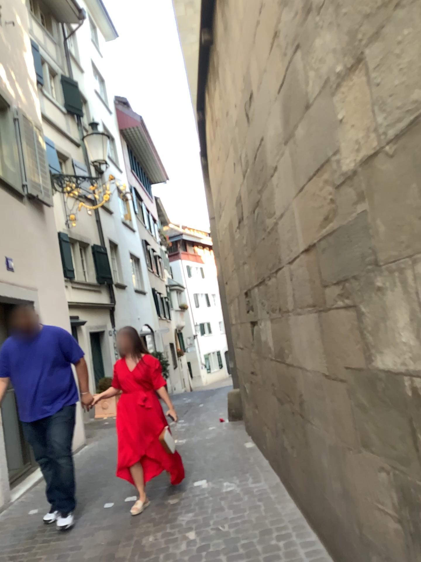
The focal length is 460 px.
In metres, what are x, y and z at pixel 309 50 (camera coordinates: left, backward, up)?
(-0.41, -1.89, 0.92)

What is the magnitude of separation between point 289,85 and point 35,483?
4.54 metres

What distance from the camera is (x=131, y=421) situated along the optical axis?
4102 mm

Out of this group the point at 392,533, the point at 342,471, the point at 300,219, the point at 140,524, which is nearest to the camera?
the point at 392,533

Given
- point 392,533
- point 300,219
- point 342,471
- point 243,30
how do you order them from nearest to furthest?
point 392,533
point 342,471
point 300,219
point 243,30

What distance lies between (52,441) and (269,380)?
1867 mm

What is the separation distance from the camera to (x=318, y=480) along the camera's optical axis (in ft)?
8.14

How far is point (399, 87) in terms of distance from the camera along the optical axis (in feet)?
4.25

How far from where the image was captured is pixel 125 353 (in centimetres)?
424

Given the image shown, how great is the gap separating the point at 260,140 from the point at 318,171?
1.09m

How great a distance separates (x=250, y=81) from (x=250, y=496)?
3032mm

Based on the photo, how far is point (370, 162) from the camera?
1.49 metres

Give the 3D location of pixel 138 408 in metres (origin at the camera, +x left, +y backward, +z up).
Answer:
(0.63, -4.11, -1.18)

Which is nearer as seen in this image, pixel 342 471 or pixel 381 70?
pixel 381 70

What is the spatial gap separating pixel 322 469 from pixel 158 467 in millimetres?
2142

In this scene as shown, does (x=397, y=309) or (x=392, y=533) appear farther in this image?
(x=392, y=533)

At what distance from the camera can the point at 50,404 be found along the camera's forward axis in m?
3.85

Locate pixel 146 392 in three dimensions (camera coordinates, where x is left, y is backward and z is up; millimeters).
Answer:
(562, -4152, -1059)

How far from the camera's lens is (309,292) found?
230 centimetres

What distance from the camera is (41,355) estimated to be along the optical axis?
3855 mm

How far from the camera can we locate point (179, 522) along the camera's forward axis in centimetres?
335

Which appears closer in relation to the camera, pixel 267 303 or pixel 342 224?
pixel 342 224

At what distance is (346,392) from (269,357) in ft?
5.52
